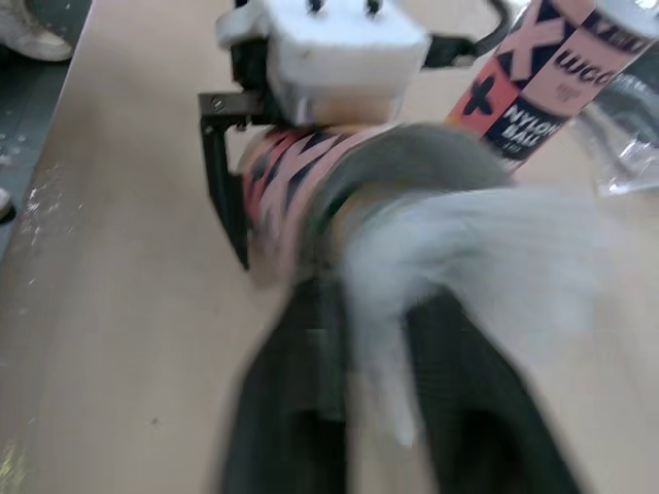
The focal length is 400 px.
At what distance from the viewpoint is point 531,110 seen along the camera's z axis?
243mm

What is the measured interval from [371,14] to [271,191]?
2.64 inches

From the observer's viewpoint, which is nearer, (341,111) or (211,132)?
(341,111)

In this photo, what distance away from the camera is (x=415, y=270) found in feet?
0.26

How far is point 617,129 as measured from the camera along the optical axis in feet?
1.39

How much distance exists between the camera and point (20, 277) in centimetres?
18.7

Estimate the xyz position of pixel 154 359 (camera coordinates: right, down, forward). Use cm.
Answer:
(-8.3, 5.1, 18.5)

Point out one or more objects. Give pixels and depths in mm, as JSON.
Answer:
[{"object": "tube", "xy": [309, 184], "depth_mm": 101}]

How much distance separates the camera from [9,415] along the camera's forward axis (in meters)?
0.16

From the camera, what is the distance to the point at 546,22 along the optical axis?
0.22 meters

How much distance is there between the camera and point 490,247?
0.09 meters

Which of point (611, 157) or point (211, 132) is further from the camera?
point (611, 157)

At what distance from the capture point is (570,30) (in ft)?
0.70

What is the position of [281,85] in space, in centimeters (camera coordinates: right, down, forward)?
(-1.7, -5.5, 13.4)

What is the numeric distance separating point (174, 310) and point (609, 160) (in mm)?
469

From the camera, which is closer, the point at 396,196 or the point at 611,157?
the point at 396,196

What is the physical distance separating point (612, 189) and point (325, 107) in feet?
1.32

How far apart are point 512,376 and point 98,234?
212 mm
